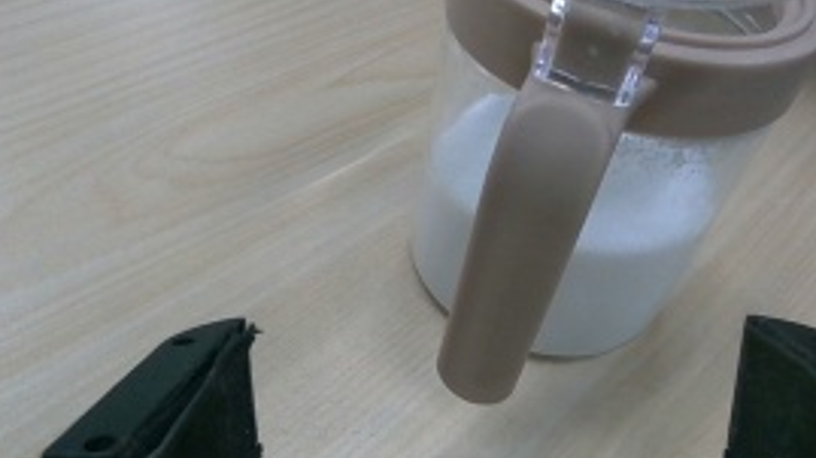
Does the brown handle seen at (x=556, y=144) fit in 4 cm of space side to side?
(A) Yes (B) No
A
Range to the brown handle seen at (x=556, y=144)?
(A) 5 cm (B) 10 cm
B
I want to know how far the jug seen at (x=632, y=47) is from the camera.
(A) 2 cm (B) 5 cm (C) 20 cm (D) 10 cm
D
